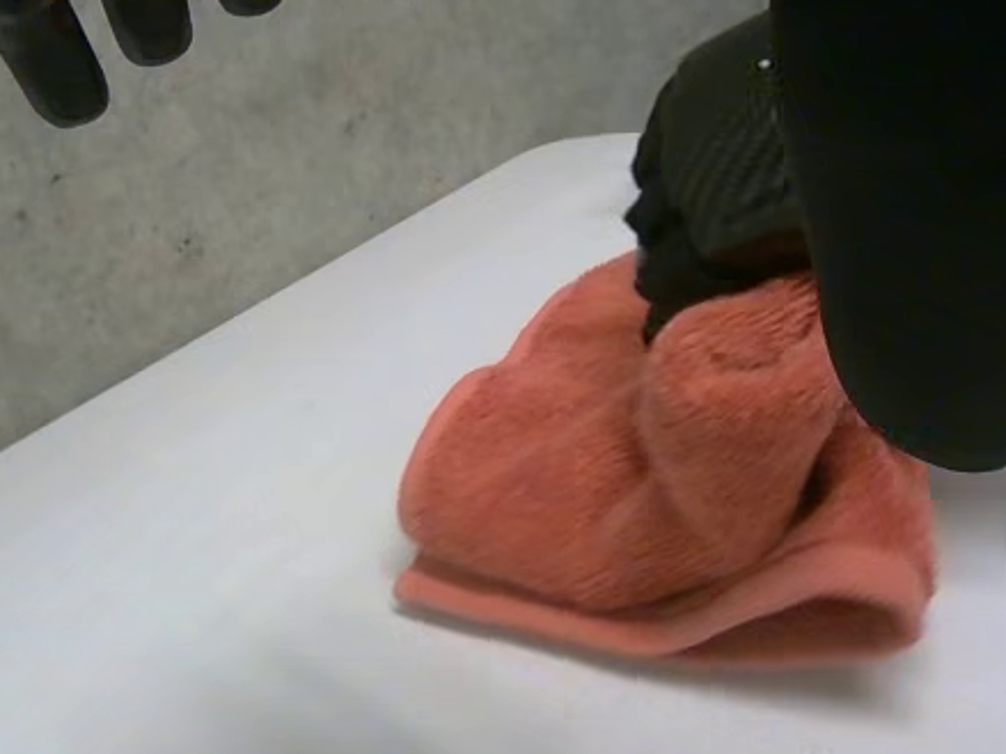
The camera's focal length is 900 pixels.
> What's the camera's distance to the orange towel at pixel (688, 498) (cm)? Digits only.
25.1
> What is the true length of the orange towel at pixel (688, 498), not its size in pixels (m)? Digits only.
0.166
